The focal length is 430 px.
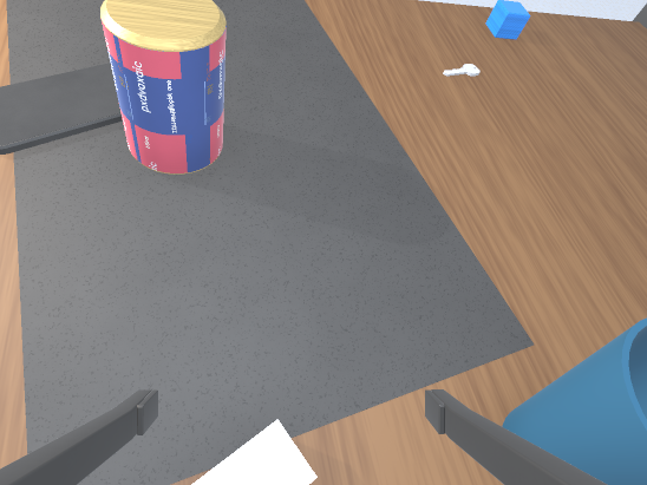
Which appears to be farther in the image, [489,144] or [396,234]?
[489,144]

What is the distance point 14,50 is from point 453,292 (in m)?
0.428

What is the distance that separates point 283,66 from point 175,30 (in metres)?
0.204

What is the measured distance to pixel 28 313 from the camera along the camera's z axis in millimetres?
245

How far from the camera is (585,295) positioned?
0.348m

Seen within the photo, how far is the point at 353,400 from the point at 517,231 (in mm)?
216

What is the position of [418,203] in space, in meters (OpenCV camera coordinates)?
(0.081, -0.033, 0.367)

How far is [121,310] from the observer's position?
0.258 m

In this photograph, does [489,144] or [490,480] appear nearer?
[490,480]

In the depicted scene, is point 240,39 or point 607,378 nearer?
point 607,378

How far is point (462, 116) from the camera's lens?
0.456 metres

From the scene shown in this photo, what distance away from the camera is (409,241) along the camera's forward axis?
0.341 metres

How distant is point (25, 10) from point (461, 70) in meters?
0.459

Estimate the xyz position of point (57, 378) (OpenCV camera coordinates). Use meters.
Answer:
(-0.147, 0.075, 0.229)

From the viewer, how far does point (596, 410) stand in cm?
18.8

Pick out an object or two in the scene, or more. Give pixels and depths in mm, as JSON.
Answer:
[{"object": "can", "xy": [168, 73], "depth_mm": 255}, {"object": "key", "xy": [464, 70], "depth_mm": 506}, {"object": "block", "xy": [249, 484], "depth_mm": 197}, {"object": "cup", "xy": [612, 417], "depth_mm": 179}, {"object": "phone", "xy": [45, 109], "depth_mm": 328}, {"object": "cube", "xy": [508, 19], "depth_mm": 556}]

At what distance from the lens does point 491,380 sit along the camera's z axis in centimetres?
28.6

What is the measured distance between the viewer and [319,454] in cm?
23.7
